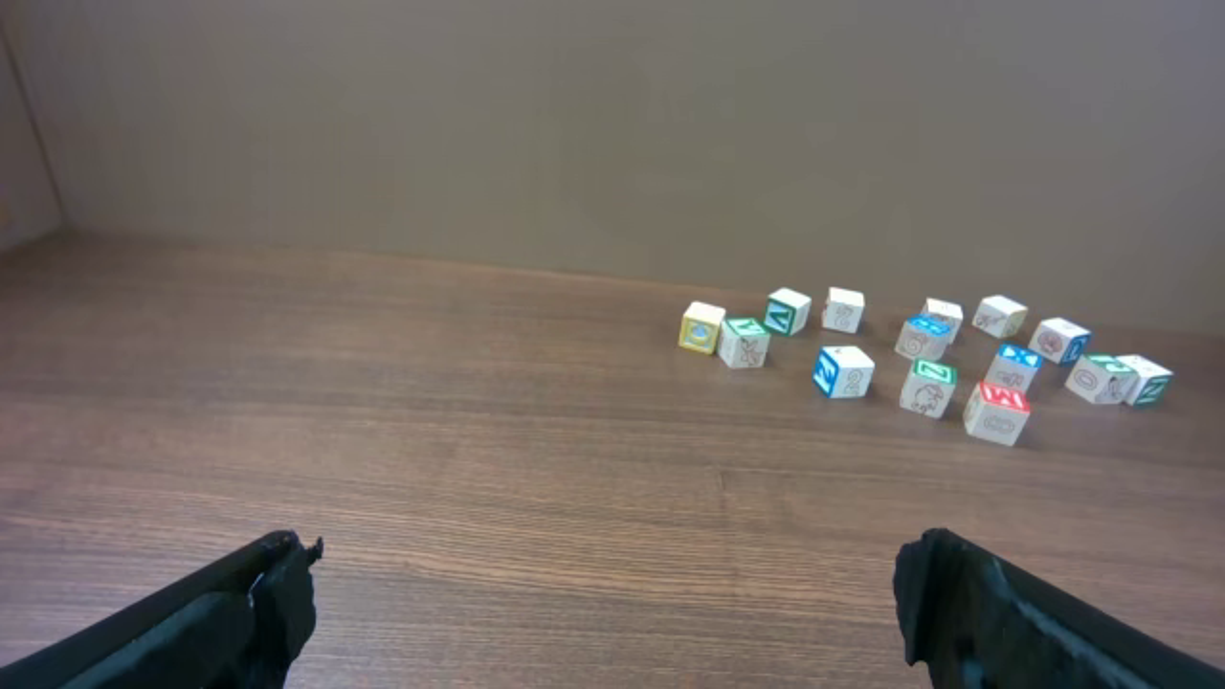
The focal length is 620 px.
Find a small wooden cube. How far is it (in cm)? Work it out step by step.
Position in the image: (845, 366)
Endpoints: (814, 372), (871, 372)
Span in pixels = 871 - 814 = 57 px
True span ≈ 4.1 cm
Distance from the camera = focal length · true span / span in pixels = 620 · 4.1 / 57 = 44.6 cm
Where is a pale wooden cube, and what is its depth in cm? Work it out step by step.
Position in the image: (998, 404)
Endpoints: (989, 439), (1003, 389)
Span in pixels = √((1003 - 989)² + (439 - 389)²) = 52 px
True span ≈ 3.7 cm
Distance from the camera = focal length · true span / span in pixels = 620 · 3.7 / 52 = 44.1 cm
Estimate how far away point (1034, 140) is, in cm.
55.6
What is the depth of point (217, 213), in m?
0.612
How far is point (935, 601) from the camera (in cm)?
9.0
